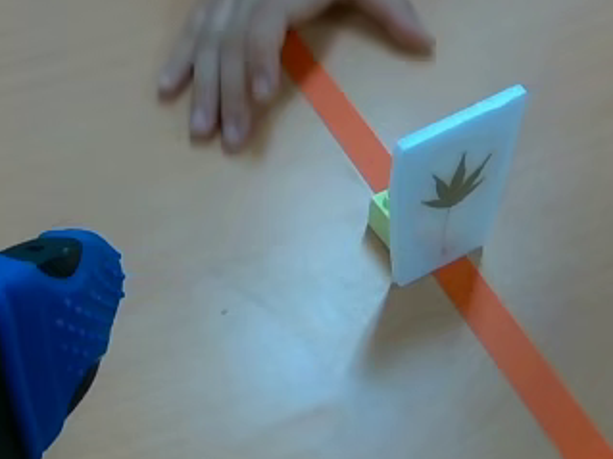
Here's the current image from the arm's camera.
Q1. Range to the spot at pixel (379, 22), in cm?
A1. approximately 43.4 cm

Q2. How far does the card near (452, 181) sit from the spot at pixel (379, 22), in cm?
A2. approximately 17.4 cm

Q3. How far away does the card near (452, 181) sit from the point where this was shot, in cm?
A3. approximately 29.3 cm

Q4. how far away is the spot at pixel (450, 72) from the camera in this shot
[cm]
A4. approximately 41.6 cm

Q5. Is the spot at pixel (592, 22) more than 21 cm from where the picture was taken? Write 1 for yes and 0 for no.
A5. 1

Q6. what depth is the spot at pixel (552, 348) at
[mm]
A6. approximately 320 mm

